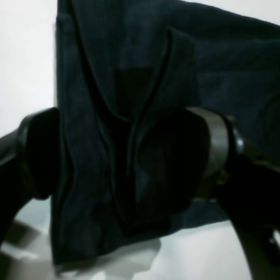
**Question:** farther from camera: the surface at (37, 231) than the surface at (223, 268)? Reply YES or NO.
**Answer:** NO

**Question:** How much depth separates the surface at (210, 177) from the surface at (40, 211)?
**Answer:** It's 3 cm deeper.

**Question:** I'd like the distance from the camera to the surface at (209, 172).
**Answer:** 8 cm, roughly.

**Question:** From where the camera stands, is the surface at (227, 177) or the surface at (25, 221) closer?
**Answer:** Going with the surface at (227, 177).

